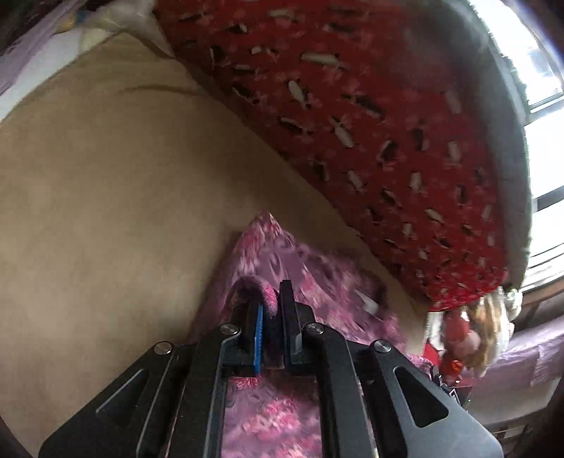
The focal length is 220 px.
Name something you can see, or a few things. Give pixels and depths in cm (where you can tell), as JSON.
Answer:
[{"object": "patterned quilt", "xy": [370, 123]}, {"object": "garment", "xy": [282, 253], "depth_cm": 17.9}, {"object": "tan blanket", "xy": [106, 193], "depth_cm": 12.7}]

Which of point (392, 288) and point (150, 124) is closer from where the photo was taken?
point (150, 124)

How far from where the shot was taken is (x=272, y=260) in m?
0.172

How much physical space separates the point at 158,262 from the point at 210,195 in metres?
0.076

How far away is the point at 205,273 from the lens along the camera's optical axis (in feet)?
0.537

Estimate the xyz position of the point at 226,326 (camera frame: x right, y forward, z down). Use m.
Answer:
(-0.019, 0.078, 0.039)

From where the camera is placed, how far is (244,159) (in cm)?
22.6

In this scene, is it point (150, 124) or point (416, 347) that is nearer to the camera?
point (150, 124)

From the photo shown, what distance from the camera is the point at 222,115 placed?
225 mm

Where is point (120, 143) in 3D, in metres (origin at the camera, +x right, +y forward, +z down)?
(-0.135, 0.141, -0.075)

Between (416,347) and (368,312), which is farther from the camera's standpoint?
(416,347)

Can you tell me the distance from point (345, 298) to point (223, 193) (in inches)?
6.69

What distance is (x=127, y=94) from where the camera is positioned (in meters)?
0.149

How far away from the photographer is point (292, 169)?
0.272 meters

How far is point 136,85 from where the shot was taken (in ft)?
0.514

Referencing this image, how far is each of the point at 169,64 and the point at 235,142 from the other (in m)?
0.148

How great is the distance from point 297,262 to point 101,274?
16.0 centimetres

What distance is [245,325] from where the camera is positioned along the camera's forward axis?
0.269ft
